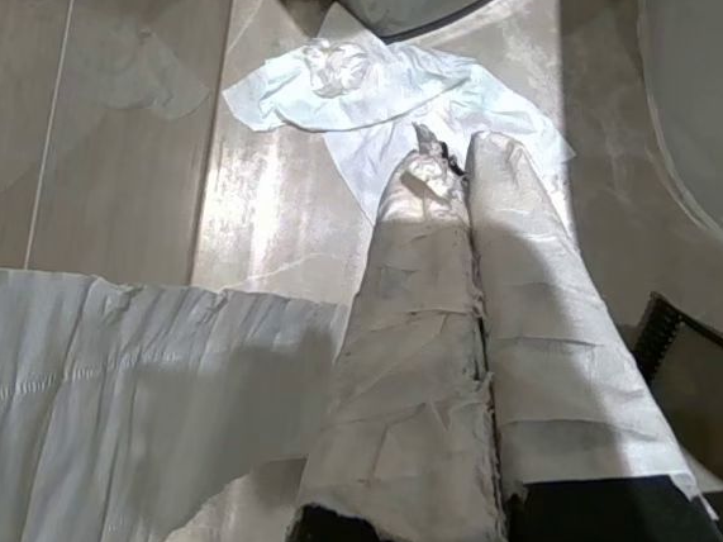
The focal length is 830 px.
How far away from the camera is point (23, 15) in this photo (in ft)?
1.15

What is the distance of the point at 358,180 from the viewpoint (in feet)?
2.17

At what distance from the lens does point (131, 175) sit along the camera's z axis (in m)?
0.50

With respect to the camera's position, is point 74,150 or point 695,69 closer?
point 74,150

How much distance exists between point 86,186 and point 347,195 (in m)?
0.26

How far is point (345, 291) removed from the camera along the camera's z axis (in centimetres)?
66.4

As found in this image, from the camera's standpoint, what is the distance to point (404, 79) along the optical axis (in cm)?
64.8

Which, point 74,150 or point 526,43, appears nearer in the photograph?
point 74,150

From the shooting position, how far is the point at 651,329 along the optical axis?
2.131 feet

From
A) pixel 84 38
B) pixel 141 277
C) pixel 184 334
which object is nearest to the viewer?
pixel 184 334

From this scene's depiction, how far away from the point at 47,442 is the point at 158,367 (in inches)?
2.79

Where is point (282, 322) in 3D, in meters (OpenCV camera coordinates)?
(-0.039, 0.025, 0.413)

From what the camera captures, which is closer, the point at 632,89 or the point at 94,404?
the point at 94,404

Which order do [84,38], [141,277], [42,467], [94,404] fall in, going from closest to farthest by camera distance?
[42,467], [94,404], [84,38], [141,277]

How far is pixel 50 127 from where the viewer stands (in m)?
0.39

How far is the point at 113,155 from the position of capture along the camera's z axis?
0.47 metres

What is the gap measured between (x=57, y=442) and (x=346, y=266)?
0.47 metres

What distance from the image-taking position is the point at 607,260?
2.148ft

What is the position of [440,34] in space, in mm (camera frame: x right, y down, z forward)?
(65, -196, 669)

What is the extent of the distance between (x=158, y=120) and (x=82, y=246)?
0.13 m

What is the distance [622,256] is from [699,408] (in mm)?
131

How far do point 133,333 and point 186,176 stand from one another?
1.310 ft

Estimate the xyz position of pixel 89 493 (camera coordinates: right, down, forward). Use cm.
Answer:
(-7.4, 6.0, 22.9)
